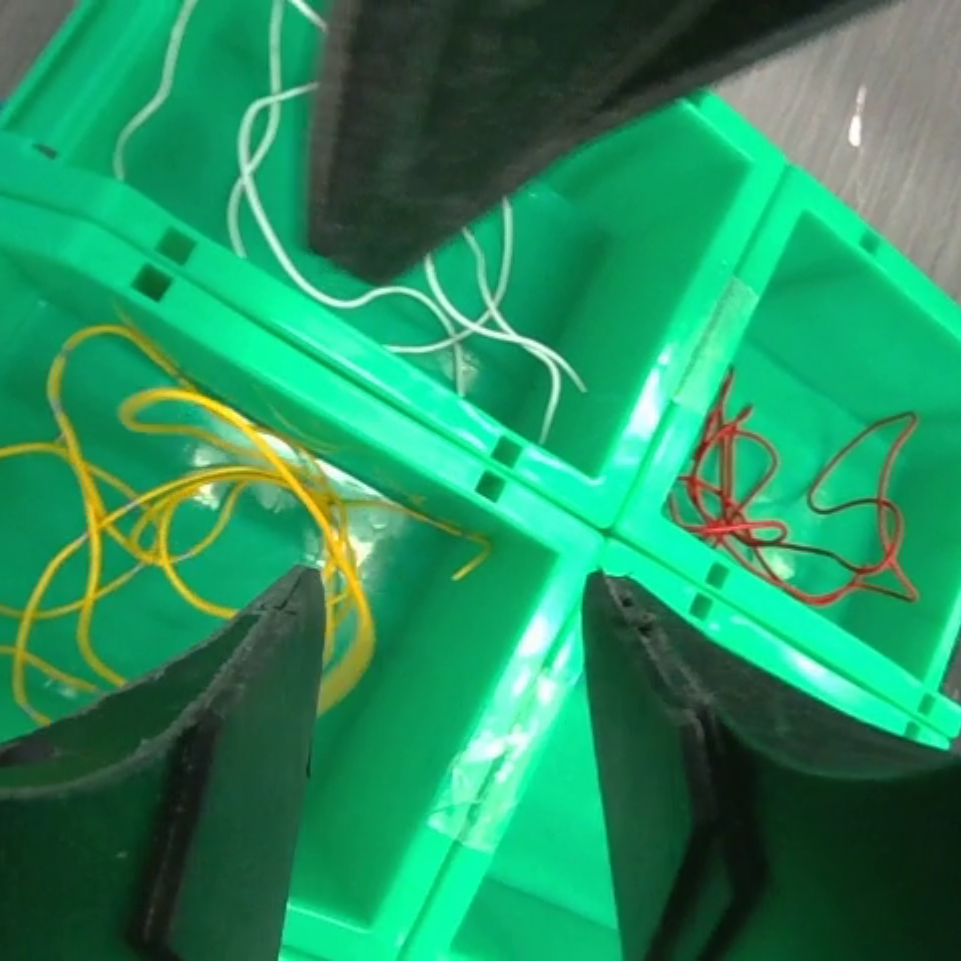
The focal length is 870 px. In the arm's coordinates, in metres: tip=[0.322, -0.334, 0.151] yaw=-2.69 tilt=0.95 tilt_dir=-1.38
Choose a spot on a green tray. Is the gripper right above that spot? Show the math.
Green tray: pixel (639, 215)
Spot straight below the gripper: (337, 555)
Error right in the picture ≈ 0.096 m
Error up in the picture ≈ 0.110 m
Picture right, in the arm's axes = (cos(yaw), sin(yaw)) = (cos(-2.69), sin(-2.69)) = (-0.900, -0.436)
Picture up, in the arm's axes = (-sin(yaw), cos(yaw)) = (0.436, -0.900)
Move = error right * picture right + error up * picture up = 0.096 * (-0.900, -0.436) + 0.110 * (0.436, -0.900) = (-0.038, -0.141) m
Goal = tip + move = (0.322, -0.334) + (-0.038, -0.141) = (0.284, -0.475) m
Length of the move = sqrt((-0.038)^2 + (-0.141)^2) = 0.146 m
Lined up (within 0.02 m)? 0.146 >= 0.02, so no
